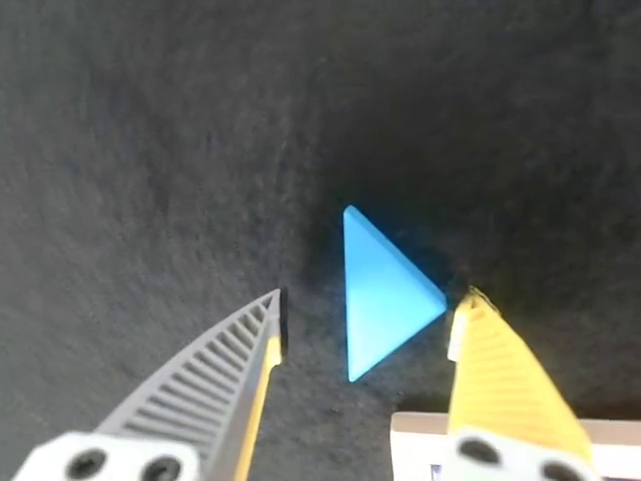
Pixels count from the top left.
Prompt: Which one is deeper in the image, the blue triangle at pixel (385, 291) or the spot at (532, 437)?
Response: The blue triangle at pixel (385, 291).

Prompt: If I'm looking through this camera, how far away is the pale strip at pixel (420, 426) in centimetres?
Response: 13.8 centimetres.

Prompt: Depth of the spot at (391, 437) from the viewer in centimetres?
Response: 14.1 centimetres.

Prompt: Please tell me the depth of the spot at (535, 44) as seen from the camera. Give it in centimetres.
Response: 9.9 centimetres.

